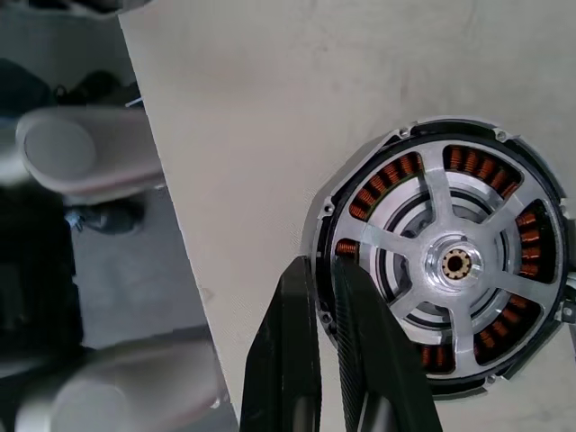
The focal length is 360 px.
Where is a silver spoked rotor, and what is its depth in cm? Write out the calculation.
Position in the image: (454, 270)
Endpoints: (383, 160), (532, 335)
Apparent size = sqrt((532 - 383)^2 + (335 - 160)^2) = 230 px
Actual size ≈ 6.0 cm
Distance = focal length * actual size / apparent size = 360 * 6.0 / 230 = 9.4 cm
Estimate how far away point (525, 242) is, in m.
0.10
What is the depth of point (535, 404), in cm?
13.2
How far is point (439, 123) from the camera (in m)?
0.10
